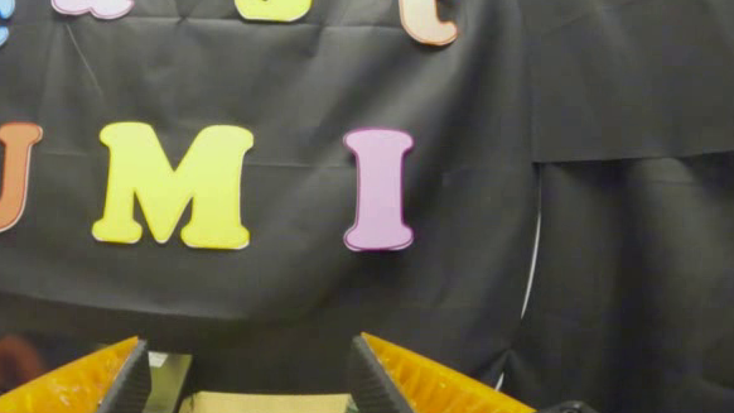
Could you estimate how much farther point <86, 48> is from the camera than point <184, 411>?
25.5 cm
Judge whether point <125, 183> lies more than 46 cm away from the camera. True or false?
true
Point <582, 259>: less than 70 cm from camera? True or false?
false
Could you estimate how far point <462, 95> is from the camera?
99.3 cm
